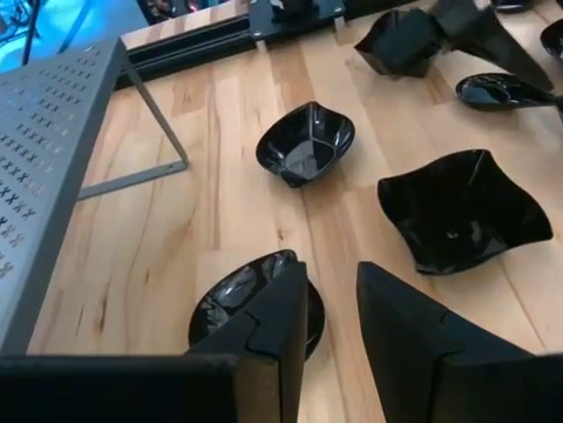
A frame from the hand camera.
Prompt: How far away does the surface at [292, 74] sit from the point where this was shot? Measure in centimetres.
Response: 45.8 centimetres

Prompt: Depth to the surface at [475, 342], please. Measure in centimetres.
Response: 6.0 centimetres

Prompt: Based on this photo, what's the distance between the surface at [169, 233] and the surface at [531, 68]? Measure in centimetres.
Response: 31.1 centimetres

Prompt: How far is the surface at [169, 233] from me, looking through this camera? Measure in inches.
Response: 13.7 inches

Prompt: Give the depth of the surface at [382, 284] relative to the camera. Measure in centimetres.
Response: 8.7 centimetres

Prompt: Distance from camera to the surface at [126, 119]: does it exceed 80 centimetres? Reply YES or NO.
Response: NO

